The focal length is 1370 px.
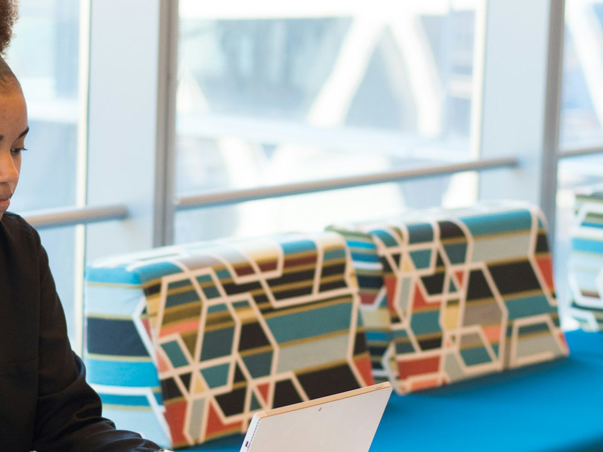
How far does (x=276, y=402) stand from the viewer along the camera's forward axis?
2940 millimetres

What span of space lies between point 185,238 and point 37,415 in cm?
377

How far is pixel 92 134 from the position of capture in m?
3.50

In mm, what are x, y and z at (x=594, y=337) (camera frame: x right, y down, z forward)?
(840, 321, 4012)

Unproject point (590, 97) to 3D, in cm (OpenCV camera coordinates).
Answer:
(154, -69, 749)

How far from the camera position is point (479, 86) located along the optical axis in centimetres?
483

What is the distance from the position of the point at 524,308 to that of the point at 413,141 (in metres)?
3.55

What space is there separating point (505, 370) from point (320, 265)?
0.74 metres

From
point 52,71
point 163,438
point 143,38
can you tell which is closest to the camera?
point 163,438

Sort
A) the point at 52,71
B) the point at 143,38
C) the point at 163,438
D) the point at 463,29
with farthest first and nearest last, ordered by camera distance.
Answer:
the point at 463,29, the point at 52,71, the point at 143,38, the point at 163,438

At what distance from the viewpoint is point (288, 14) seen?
6517mm

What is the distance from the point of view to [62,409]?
1.94m

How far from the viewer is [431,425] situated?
3.03 metres

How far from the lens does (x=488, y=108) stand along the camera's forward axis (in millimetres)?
4789

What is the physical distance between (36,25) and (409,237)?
72.6 inches

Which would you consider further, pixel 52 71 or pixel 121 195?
pixel 52 71

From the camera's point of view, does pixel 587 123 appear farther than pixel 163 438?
Yes

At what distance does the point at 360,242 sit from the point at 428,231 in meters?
0.20

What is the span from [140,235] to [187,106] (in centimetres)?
306

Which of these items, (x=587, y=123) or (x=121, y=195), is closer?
(x=121, y=195)

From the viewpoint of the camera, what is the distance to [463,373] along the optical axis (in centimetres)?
345

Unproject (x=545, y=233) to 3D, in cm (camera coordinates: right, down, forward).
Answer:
(65, 2, 371)

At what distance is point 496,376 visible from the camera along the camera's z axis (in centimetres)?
351
